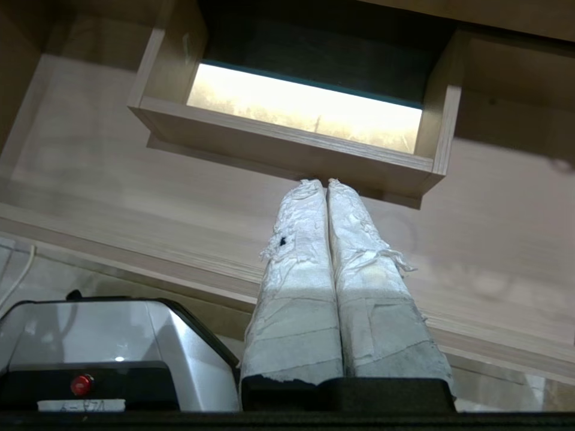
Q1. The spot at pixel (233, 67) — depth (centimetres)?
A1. 66.5

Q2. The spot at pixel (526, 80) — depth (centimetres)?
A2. 57.8

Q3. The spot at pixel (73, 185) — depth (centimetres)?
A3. 61.7

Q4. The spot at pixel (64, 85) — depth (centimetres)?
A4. 65.0

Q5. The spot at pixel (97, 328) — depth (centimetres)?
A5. 58.2

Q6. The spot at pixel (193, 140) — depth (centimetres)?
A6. 59.6

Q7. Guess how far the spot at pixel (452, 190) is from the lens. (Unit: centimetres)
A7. 59.6

